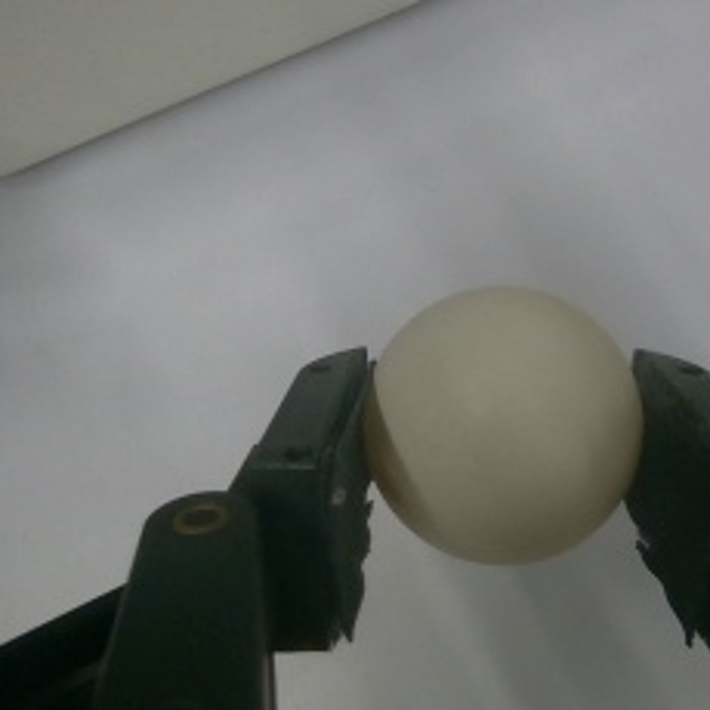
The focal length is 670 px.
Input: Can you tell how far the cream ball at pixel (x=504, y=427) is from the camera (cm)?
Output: 7.4 cm
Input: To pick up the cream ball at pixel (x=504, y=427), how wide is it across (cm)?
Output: 3.3 cm
